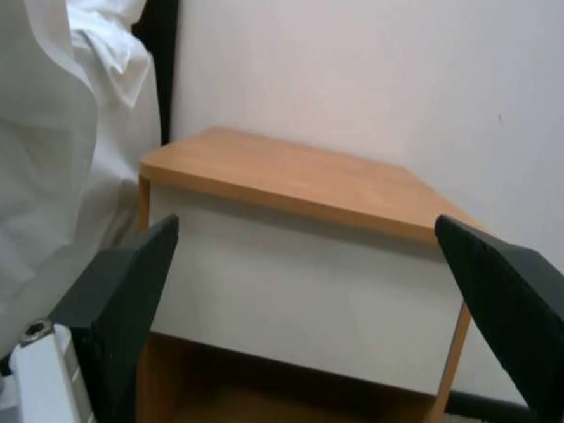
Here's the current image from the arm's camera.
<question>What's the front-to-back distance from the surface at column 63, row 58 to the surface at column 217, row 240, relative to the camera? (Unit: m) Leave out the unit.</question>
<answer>0.183</answer>
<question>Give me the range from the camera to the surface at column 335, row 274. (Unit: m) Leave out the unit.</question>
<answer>0.343</answer>
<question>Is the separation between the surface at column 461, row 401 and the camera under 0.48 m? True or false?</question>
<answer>False.</answer>
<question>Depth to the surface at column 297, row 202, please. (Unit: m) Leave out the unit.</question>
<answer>0.310</answer>
